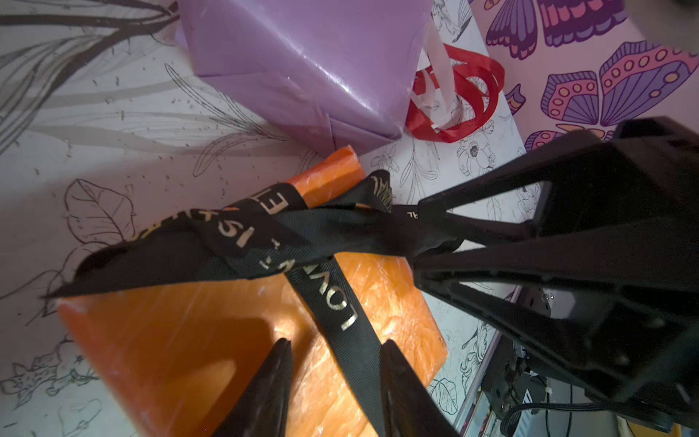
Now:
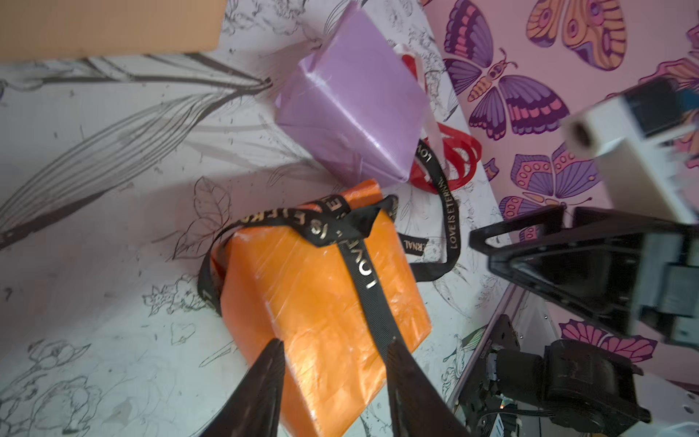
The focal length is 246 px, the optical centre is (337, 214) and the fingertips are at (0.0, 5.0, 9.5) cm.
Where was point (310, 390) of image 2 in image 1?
out of view
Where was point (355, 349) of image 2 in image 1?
[328, 427]
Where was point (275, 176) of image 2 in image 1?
[205, 157]
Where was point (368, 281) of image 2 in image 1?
[344, 318]
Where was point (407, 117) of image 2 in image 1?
[395, 35]
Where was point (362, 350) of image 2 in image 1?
[341, 427]
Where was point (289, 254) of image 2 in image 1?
[187, 311]
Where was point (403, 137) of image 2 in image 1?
[389, 71]
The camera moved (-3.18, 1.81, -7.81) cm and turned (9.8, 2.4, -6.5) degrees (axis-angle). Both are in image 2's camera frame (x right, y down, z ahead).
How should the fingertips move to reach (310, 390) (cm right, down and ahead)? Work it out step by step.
Same point in image 1: out of view, so can't triangulate
Depth ≈ 14.1 cm
Right of the camera ≈ -1.6 cm
Down from the camera ≈ 9.5 cm
From the fingertips = (right, down, depth) − fingertips = (-1.6, 9.5, 14.1) − (0.0, 5.0, 9.5) = (-1.6, 4.5, 4.6) cm
Would the fingertips close on that exact spot? no
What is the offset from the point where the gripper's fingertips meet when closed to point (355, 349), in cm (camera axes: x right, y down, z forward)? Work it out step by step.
Same point in image 1: (328, 427)
Lens distortion: small
Corrected for the turn = (328, 427) rotated by (-9.8, -2.4, 6.5) degrees = (283, 512)
Shift in y = 512 − 349 = 163 px
Pixels from centre = 512 − 214 = 298 px
Depth = (focal length × move down − pixels from centre × move ahead) / shift = (246 × 1.81 − 298 × (-7.81)) / 163 = (445.26 − (-2327.38)) / 163 = 2772.64 / 163 = 17.0 cm
Right of the camera ≈ 1.2 cm
Down from the camera ≈ 8.7 cm
From the fingertips = (right, down, depth) − fingertips = (1.2, 8.7, 17.0) − (0.0, 5.0, 9.5) = (1.2, 3.7, 7.5) cm
Would the fingertips close on that exact spot? no
